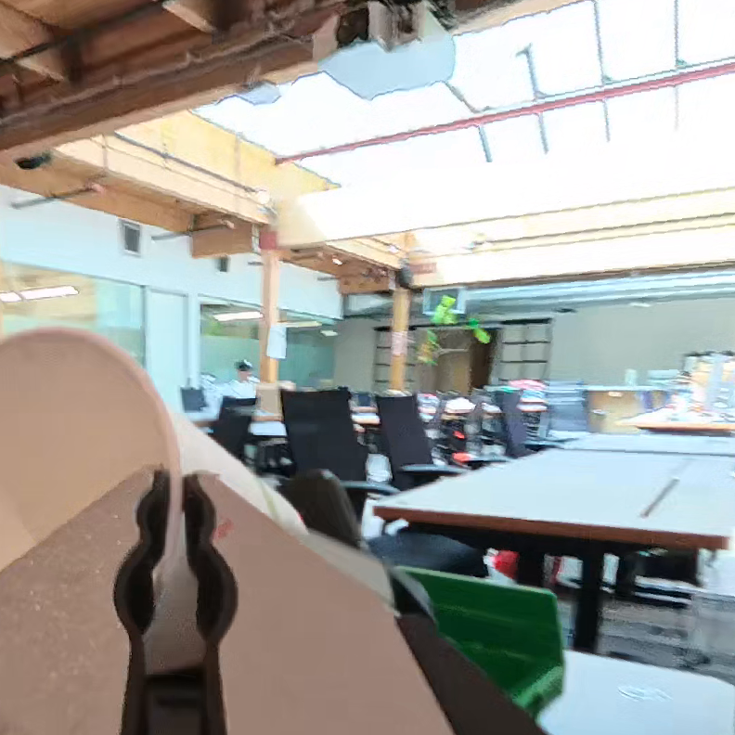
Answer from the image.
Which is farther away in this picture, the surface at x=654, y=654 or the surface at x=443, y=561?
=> The surface at x=654, y=654.
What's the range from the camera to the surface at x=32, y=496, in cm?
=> 16.2 centimeters.
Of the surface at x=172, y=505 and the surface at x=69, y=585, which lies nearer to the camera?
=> The surface at x=69, y=585.
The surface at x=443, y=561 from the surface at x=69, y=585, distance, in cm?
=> 240.6 centimeters.
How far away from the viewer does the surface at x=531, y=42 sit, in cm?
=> 593.6 centimeters.
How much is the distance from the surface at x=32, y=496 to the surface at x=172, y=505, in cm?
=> 5.7 centimeters.
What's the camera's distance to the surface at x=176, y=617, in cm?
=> 13.9 centimeters.
